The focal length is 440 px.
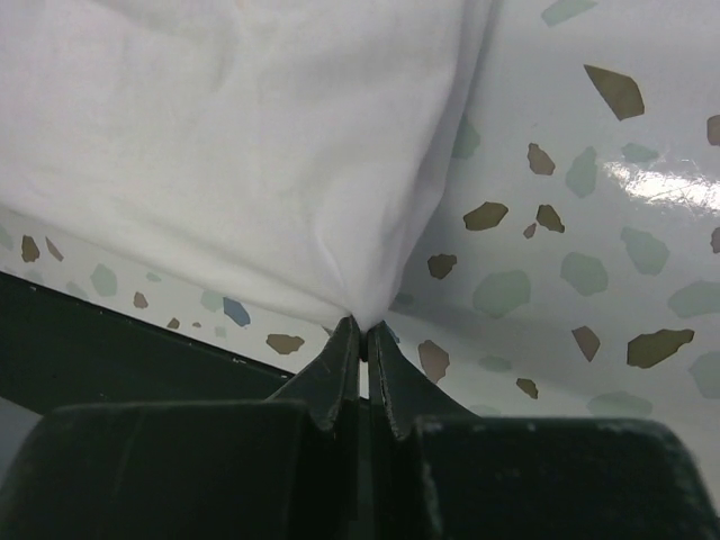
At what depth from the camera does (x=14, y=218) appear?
22.3 cm

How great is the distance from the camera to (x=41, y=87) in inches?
6.23

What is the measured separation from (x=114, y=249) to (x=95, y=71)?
6.3 cm

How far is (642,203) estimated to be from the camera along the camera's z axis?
0.121m

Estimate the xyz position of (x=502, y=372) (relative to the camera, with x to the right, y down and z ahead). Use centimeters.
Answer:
(4.9, 3.5, 16.2)

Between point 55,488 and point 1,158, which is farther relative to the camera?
point 1,158

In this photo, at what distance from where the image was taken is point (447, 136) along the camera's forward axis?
0.124 m

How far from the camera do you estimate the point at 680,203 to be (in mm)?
118

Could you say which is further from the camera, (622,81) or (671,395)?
(671,395)

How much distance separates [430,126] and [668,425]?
12.9 cm

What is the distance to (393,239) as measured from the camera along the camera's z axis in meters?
0.125

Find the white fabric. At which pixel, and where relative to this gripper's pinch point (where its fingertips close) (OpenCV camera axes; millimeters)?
(248, 146), offset (-35, -58, -15)

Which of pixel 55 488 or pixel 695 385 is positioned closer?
pixel 55 488

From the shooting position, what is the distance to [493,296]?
0.150 m

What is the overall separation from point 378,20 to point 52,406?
1.052 feet

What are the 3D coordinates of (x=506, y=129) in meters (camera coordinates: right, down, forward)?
(0.039, -0.042, 0.125)

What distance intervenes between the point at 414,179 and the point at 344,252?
0.030 metres

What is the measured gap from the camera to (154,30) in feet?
0.439
